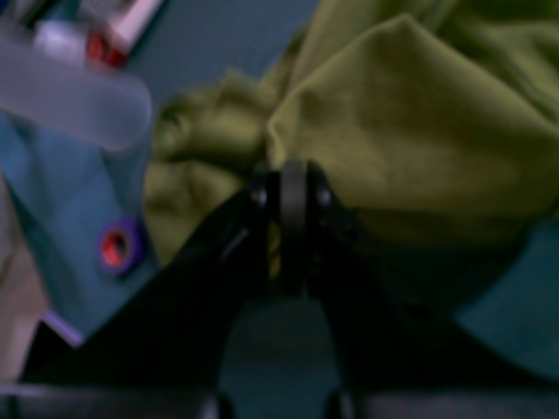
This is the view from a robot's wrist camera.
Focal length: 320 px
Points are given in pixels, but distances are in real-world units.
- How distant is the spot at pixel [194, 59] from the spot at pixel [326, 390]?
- Around 12.3 inches, point to point.
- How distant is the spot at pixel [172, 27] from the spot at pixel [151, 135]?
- Around 4.3 inches, point to point.
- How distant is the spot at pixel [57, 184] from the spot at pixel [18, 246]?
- Around 3.7 inches, point to point.
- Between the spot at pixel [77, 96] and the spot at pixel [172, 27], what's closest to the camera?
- That's the spot at pixel [77, 96].
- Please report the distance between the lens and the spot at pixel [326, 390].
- 9.3 inches.
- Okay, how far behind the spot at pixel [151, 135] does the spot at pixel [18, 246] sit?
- The gap is 2.7 inches.
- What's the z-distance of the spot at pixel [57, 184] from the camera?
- The spot at pixel [57, 184] sits about 14.7 inches away.
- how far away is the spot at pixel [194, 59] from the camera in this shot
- Close to 12.0 inches.
